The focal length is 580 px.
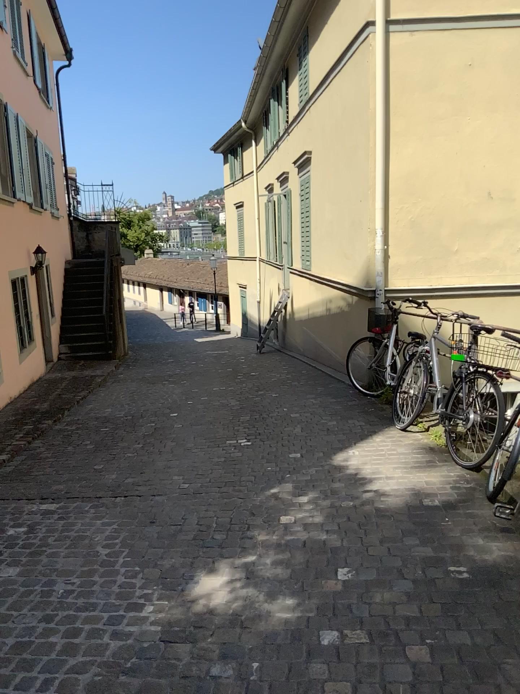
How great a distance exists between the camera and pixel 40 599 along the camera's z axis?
8.80 ft

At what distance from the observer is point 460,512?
3.35 metres

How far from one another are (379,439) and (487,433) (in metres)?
0.92

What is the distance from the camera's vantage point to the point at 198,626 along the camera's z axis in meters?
2.39

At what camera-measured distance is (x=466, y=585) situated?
2582 millimetres

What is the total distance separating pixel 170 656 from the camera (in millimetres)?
2211

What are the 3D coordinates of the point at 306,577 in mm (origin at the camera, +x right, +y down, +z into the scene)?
(213, 1101, 2736)

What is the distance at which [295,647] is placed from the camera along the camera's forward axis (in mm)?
2217

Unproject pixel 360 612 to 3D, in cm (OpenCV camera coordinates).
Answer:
(42, 112, 242)

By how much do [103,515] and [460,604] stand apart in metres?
2.21

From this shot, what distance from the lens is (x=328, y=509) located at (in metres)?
3.52

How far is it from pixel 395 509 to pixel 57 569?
1.92m

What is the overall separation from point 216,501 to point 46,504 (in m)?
1.18

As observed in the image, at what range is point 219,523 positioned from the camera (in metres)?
3.42

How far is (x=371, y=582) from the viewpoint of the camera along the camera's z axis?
8.69ft

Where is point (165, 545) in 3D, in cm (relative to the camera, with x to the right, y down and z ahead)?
(-53, 110, 317)
